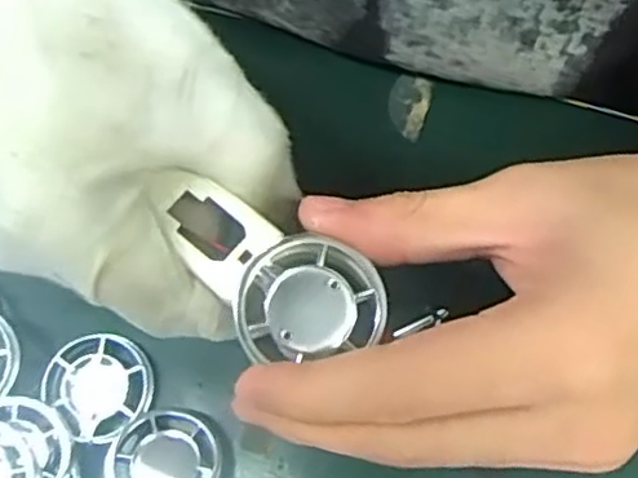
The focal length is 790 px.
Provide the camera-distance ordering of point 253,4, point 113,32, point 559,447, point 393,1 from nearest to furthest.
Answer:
point 559,447 → point 113,32 → point 393,1 → point 253,4

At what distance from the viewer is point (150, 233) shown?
0.200 m

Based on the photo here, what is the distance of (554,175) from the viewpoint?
7.88 inches

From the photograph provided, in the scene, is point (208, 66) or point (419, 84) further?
point (419, 84)

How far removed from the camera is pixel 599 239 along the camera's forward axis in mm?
180

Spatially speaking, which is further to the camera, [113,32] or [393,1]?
[393,1]

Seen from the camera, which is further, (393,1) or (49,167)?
(393,1)

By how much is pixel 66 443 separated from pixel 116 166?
12.7 centimetres

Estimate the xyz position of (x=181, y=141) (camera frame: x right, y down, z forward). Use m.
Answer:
(-0.034, -0.024, 0.202)

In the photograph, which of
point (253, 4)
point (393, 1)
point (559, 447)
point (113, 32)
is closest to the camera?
point (559, 447)

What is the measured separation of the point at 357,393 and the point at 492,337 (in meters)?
0.033

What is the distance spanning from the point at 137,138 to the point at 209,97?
21mm

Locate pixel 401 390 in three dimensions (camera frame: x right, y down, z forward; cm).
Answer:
(1.8, 3.4, 17.4)

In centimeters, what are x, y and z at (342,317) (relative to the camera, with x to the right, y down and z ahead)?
(0.6, 2.0, 20.4)

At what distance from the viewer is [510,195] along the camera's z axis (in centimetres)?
20.0

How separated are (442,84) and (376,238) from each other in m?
0.136

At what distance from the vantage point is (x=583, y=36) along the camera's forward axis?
0.962ft

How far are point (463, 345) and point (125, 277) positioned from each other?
0.084 meters

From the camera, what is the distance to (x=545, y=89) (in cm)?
30.6

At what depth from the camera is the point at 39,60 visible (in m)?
0.190

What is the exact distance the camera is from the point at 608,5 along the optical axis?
0.915 ft

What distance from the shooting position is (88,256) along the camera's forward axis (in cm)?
19.3

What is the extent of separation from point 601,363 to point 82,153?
126 mm
